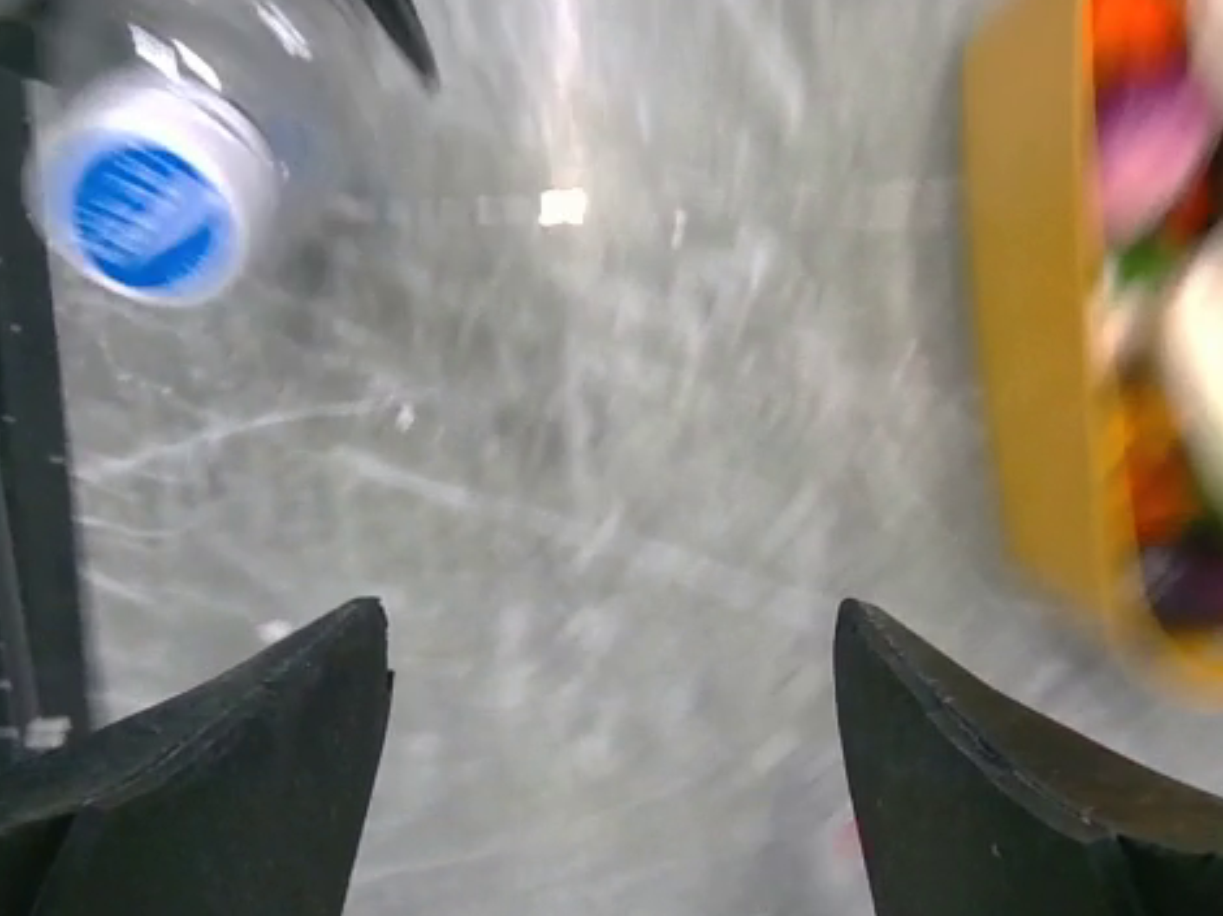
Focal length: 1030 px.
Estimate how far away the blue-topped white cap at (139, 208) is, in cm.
17.5
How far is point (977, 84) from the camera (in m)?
0.43
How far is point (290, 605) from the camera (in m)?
0.43
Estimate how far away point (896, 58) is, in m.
0.45
